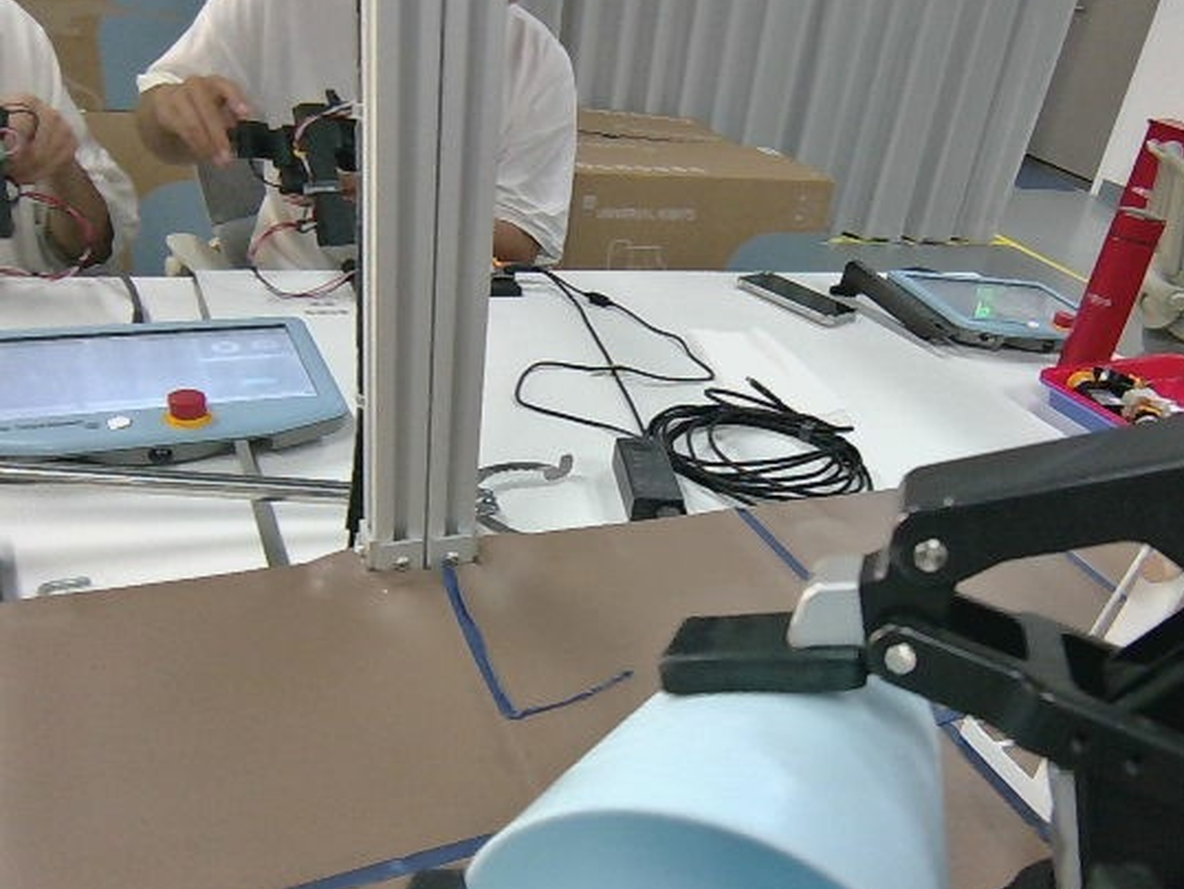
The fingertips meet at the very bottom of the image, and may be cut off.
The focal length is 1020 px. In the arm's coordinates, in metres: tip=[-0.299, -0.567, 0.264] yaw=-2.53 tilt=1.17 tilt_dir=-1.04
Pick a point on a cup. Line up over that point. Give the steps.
Cup: at (731, 879)
Where the gripper would land: (788, 887)
Gap right in the picture ≈ -0.007 m
Gap up in the picture ≈ 0.005 m
Picture right, in the arm's axes = (cos(yaw), sin(yaw)) = (cos(-2.53), sin(-2.53)) = (-0.819, -0.574)
Picture up, in the arm's axes = (-sin(yaw), cos(yaw)) = (0.574, -0.819)
Move = gap right * picture right + gap up * picture up = -0.007 * (-0.819, -0.574) + 0.005 * (0.574, -0.819) = (0.009, 0.000) m
Goal = tip + move = (-0.299, -0.567) + (0.009, 0.000) = (-0.290, -0.567) m
Length of the move = sqrt(0.009^2 + 0.000^2) = 0.009 m
Lined up already (within 0.02 m)? 0.009 < 0.02, so yes
